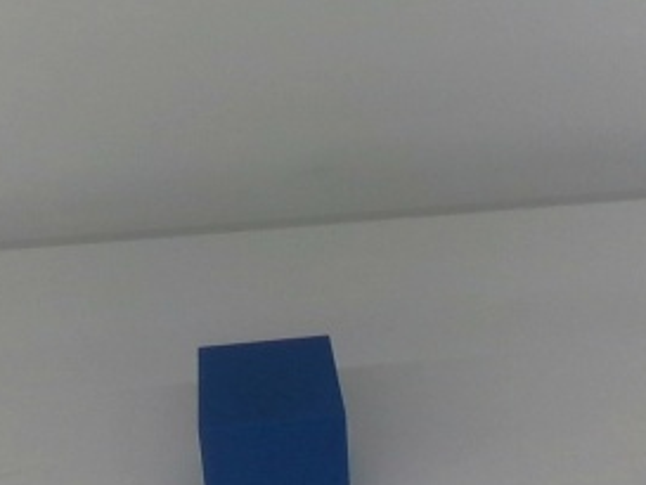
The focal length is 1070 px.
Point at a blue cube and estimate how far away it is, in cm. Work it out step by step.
Position in the image: (273, 434)
Endpoints: (202, 446), (344, 432)
Size in pixels = √((344 - 202)² + (446 - 432)²) = 143 px
Real size ≈ 4.7 cm
Distance = focal length · real size / size in pixels = 1070 · 4.7 / 143 = 35.2 cm
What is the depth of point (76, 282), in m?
0.548
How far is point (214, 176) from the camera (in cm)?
62.2
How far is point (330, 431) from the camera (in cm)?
35.5
